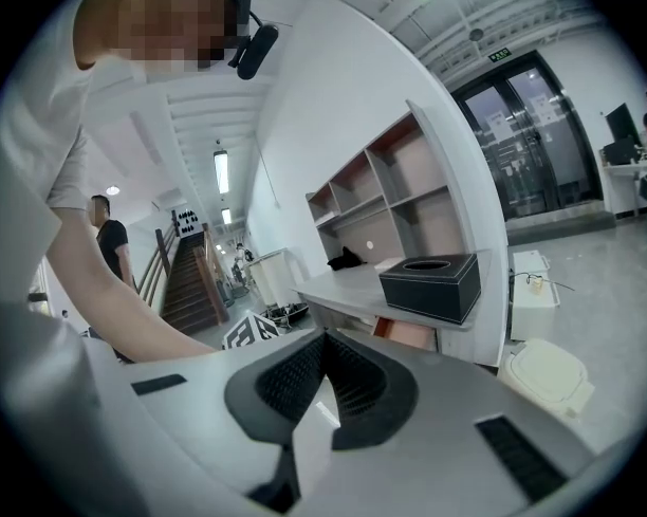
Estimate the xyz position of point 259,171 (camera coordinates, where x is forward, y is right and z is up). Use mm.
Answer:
(2262, -1035, 1381)

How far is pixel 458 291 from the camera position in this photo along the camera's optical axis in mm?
222

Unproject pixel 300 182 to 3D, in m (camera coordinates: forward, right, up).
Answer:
(1.390, -0.216, 0.710)

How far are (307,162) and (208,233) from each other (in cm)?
408.4

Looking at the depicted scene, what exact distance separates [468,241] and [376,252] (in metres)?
0.542

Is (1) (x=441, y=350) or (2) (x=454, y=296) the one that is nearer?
(2) (x=454, y=296)

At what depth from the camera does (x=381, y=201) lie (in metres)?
0.767

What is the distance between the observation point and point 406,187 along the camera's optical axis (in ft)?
2.114

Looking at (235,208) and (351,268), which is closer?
(351,268)

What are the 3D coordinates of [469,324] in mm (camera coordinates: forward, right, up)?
(220, 269, -125)

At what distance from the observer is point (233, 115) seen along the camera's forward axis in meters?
1.512

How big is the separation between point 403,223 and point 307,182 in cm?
96.9

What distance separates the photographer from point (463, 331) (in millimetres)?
224

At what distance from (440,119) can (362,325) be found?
1.240 meters

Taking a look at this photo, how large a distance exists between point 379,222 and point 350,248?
1.103ft

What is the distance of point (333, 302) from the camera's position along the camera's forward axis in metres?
0.624

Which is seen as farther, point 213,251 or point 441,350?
point 213,251

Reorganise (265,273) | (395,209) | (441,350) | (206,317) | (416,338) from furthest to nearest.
(206,317), (265,273), (395,209), (416,338), (441,350)

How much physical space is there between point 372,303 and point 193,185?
362.7cm

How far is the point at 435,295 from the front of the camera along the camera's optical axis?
0.888ft

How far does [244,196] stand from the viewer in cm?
380.0

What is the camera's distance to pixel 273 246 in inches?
114.73

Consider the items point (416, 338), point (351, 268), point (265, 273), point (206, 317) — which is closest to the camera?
point (416, 338)
